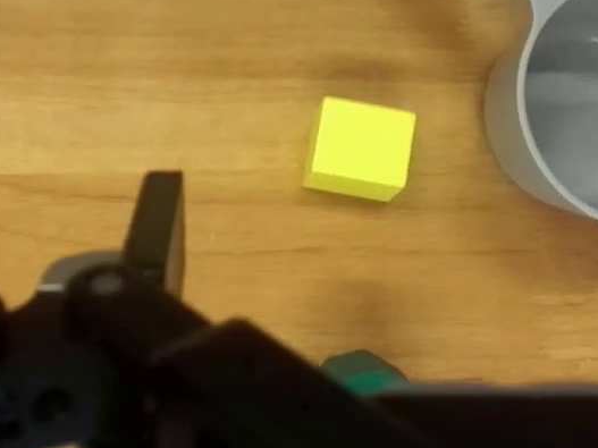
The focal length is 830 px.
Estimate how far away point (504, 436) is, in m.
0.089
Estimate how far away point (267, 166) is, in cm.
32.2
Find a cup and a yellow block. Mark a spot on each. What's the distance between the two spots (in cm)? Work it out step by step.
Cup: pixel (513, 149), depth ≈ 28.6 cm
Yellow block: pixel (360, 149), depth ≈ 29.5 cm
Difference in the image plane ≈ 5.1 cm
Depth difference = 29.5 − 28.6 = 0.9 cm
Distance = √(difference in the image plane² + depth difference²) = √(5.1² + 0.9²) = 5.2 cm
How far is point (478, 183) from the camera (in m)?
0.324
